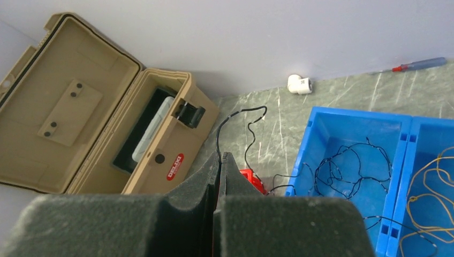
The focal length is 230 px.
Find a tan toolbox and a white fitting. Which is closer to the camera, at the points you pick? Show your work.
Tan toolbox: pixel (82, 96), depth ≈ 63.9 cm
White fitting: pixel (298, 84), depth ≈ 57.2 cm
Compare the depths: 57.2 < 63.9
Closer: white fitting
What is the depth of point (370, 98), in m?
0.497
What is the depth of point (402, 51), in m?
0.462
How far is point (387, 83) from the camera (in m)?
0.491
